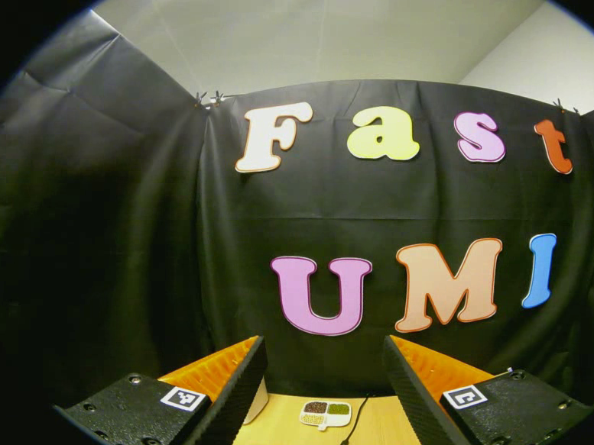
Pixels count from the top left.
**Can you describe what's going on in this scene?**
A two-fingered gripper with orange inner surfaces and black-and-white markers points toward a light wooden table. Behind it hangs a black cloth or sheet decorated with big colorful letters reading "Fast UMI". A plain pale ceiling is visible above the backdrop.

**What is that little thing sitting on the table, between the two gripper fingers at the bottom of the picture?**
It's a small whitish tray or dish with compartments holding something dark brownish and something green.

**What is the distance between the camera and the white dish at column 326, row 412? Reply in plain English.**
The white dish at column 326, row 412 is at a depth of 0.527 m.

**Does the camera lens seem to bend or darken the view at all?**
Yes, it looks like a wide-angle view, with curved lines and dark rounded corners.

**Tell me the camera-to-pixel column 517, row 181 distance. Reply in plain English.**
Pixel column 517, row 181 lies at roughly 0.580 m from the camera.

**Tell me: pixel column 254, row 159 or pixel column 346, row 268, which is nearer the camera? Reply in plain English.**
Out of pixel column 254, row 159 and pixel column 346, row 268, closest to the camera is pixel column 346, row 268.

